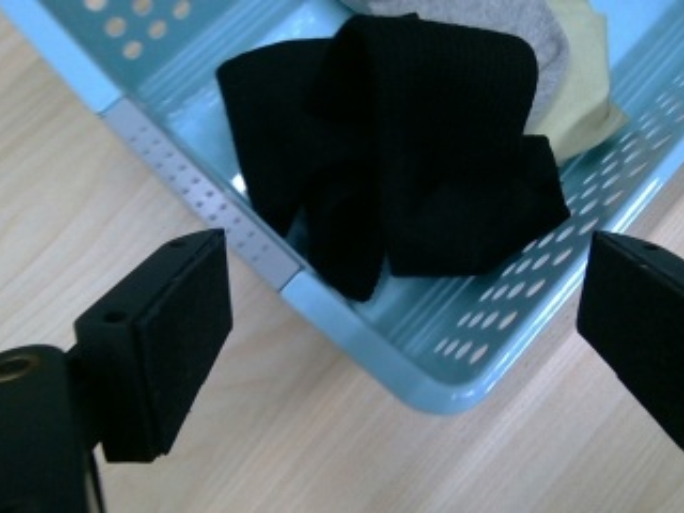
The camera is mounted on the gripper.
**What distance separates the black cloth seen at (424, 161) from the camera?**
around 0.17 m

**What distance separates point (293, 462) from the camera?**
around 0.21 m

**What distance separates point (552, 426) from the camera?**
around 0.21 m

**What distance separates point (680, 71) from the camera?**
around 0.22 m

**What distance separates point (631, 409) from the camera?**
around 0.21 m

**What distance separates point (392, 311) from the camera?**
around 0.22 m

